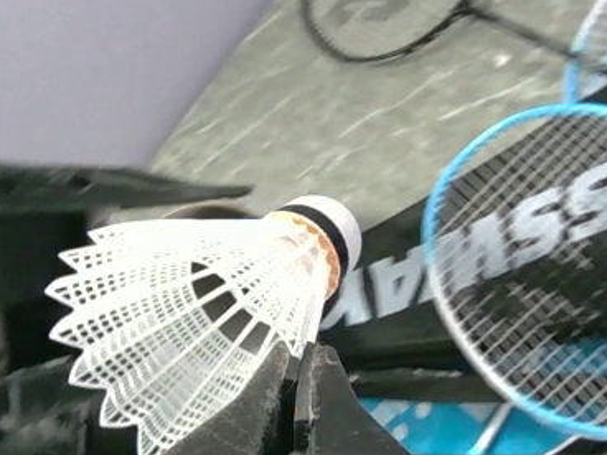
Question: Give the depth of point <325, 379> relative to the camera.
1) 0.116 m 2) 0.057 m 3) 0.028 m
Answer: 1) 0.116 m

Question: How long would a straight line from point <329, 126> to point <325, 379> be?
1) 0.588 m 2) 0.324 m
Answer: 1) 0.588 m

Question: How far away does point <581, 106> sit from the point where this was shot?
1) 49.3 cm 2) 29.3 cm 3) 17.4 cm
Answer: 1) 49.3 cm

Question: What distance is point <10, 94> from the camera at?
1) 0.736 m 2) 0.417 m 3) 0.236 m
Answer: 1) 0.736 m

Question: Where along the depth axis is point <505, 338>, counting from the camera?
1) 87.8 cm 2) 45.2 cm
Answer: 2) 45.2 cm

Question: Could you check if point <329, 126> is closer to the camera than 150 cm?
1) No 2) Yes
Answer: 2) Yes

